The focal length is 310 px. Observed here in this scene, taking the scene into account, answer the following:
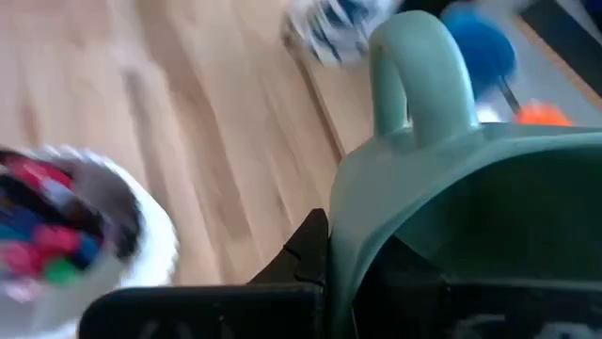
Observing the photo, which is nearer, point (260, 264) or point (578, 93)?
point (260, 264)

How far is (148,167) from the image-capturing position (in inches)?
12.82

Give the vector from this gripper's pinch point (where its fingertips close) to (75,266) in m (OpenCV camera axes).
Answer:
(-0.150, 0.039, 0.072)

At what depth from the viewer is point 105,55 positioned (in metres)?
0.35

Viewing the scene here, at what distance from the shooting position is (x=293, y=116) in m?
0.39

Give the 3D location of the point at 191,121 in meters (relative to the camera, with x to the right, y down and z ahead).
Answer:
(-0.134, -0.058, 0.353)

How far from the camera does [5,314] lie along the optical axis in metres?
0.18

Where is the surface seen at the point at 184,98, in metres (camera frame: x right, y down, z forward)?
(-0.145, -0.086, 0.359)

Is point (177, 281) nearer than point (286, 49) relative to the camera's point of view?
Yes

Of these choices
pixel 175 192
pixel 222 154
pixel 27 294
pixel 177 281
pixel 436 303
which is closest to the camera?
pixel 436 303

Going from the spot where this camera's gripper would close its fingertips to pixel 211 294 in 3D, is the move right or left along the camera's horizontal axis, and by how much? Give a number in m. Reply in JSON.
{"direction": "left", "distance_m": 0.021}

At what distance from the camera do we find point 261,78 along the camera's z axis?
392 millimetres

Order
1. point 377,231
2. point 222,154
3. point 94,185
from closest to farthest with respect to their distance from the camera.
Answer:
point 377,231 → point 94,185 → point 222,154

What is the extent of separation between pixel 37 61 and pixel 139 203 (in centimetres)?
26.8

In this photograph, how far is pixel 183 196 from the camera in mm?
326

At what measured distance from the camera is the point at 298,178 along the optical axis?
36.3 cm

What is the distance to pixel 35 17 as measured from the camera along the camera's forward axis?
0.35 m

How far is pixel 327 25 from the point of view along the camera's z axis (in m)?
0.31

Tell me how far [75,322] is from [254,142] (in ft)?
0.78

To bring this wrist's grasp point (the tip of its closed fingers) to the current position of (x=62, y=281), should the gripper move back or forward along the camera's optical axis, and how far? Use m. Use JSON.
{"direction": "forward", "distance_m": 0.061}

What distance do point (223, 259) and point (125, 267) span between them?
0.441ft

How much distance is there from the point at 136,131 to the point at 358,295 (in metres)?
0.34

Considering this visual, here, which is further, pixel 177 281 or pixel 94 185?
pixel 177 281

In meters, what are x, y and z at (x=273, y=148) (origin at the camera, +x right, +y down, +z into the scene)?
(-0.040, -0.027, 0.367)

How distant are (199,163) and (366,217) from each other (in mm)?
295

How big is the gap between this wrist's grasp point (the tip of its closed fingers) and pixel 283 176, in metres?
0.25

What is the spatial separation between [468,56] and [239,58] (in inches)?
10.80
